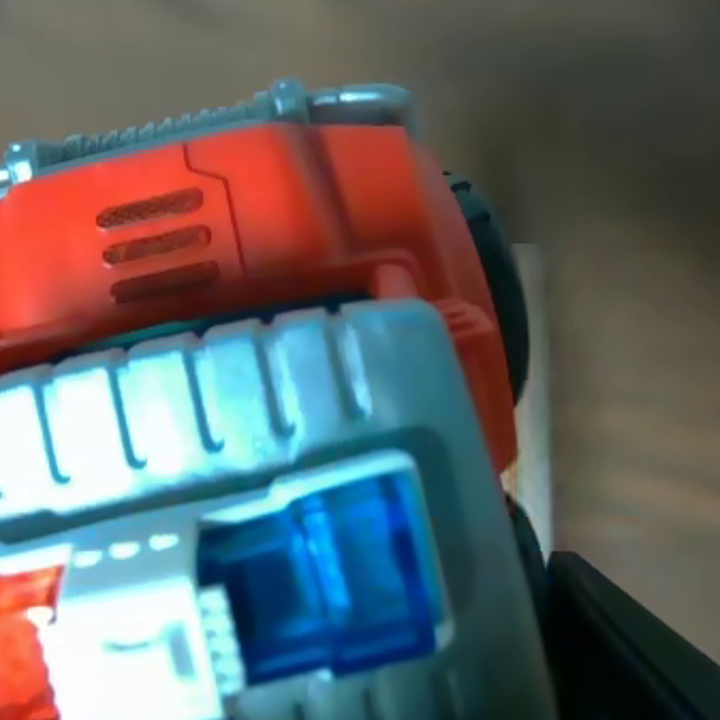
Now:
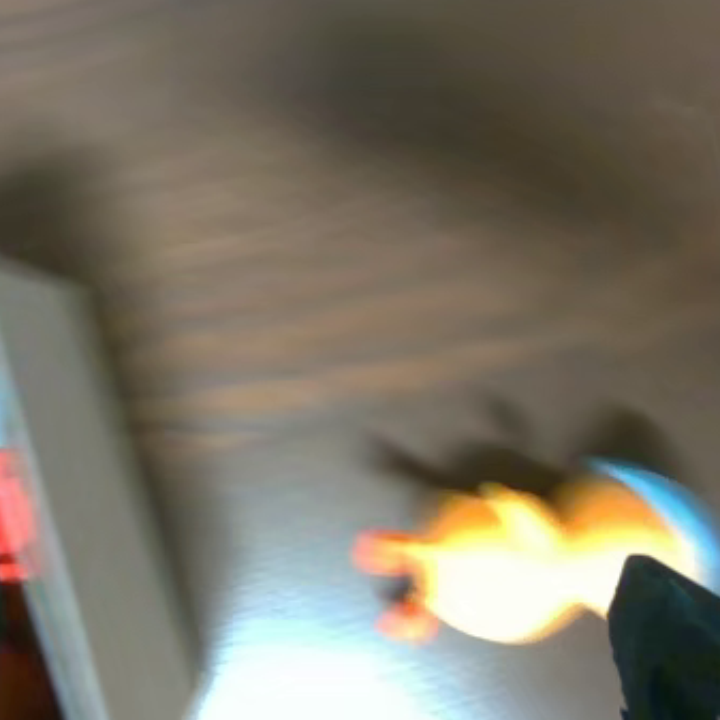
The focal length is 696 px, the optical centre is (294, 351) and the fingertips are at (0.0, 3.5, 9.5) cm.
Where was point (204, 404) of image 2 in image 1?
[614, 483]
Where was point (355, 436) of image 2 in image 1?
out of view
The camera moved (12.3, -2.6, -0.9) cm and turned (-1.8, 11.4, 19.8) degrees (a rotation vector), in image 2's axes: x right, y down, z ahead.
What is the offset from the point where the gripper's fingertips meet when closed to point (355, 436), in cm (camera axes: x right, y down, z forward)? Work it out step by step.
In image 1: out of view, so can't triangulate
Depth ≈ 29.3 cm
Right of the camera = (x - centre x) · depth / focal length = (355 - 294) · 29.3 / 696 = 2.6 cm
Down from the camera = (y - centre y) · depth / focal length = (436 - 351) · 29.3 / 696 = 3.6 cm
From the fingertips = (right, down, depth) - fingertips = (2.6, 3.6, 29.3) - (0.0, 3.5, 9.5) = (2.6, 0.1, 19.8) cm
If I closed now, would that point be between the fingertips? no
